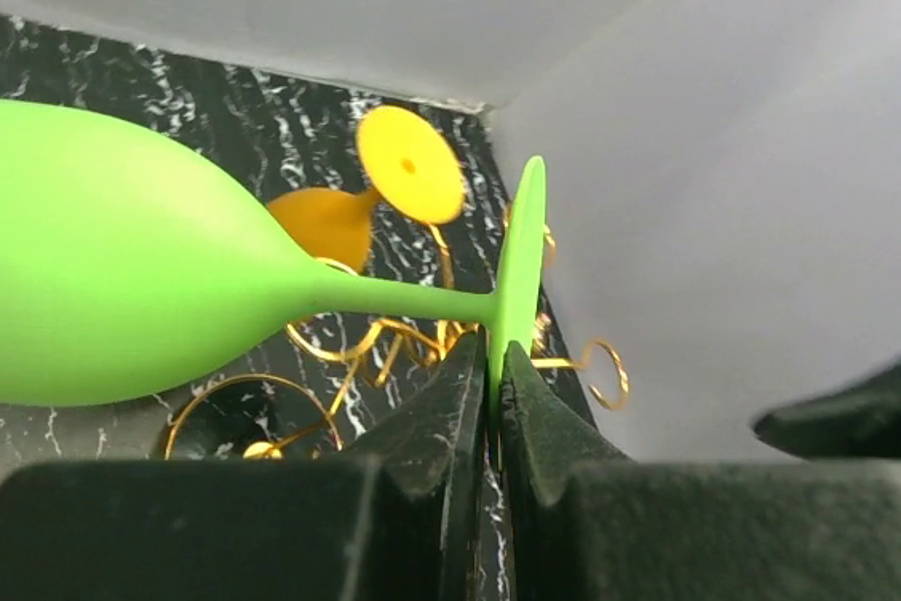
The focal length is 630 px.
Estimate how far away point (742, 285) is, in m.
0.80
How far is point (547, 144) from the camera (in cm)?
100.3
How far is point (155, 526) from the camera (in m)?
0.03
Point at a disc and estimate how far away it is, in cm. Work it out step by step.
Pixel: (409, 163)
Edge pixels: (364, 118), (459, 213)
Size in the image = sqrt((459 - 364)**2 + (213 - 118)**2) = 134 px
Physical size ~ 7.6 cm
Distance = focal length * physical size / size in the image = 630 * 7.6 / 134 = 35.7 cm
